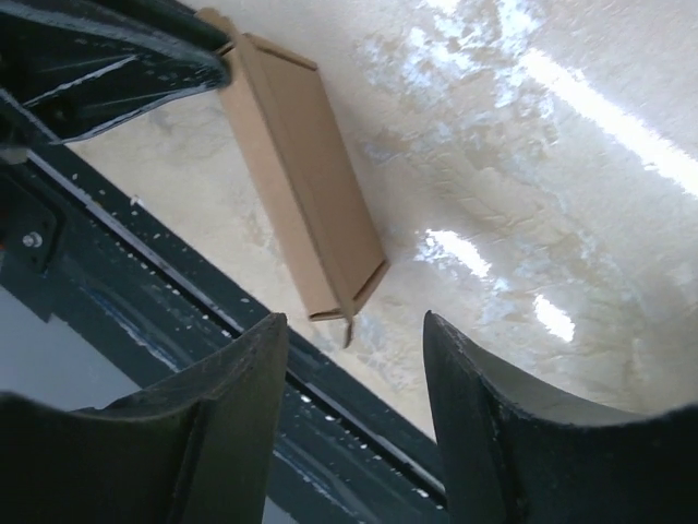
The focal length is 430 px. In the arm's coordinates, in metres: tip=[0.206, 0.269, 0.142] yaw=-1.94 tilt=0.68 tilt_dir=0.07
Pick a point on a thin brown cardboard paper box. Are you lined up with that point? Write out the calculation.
Thin brown cardboard paper box: at (275, 100)
Going straight down, the gripper lands at: (424, 244)
Error right in the image ≈ -0.061 m
Error up in the image ≈ 0.079 m
Image right, in the arm's axes = (cos(yaw), sin(yaw)) = (cos(-1.94), sin(-1.94)) = (-0.361, -0.933)
Image up, in the arm's axes = (-sin(yaw), cos(yaw)) = (0.933, -0.361)
Move = error right × image right + error up × image up = -0.061 × (-0.361, -0.933) + 0.079 × (0.933, -0.361) = (0.096, 0.028) m
Target = tip + move = (0.206, 0.269) + (0.096, 0.028) = (0.302, 0.297) m
Length of the move = √(0.096² + 0.028²) = 0.100 m
Lined up (within 0.02 m)? 0.100 ≥ 0.02, so no
